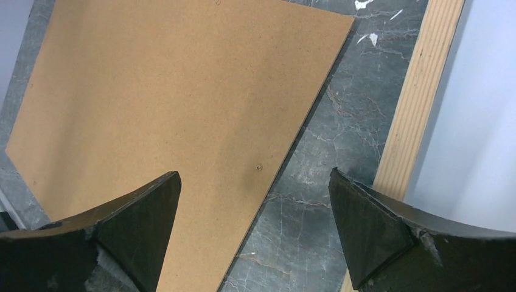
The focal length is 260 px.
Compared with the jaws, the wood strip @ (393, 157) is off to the right.
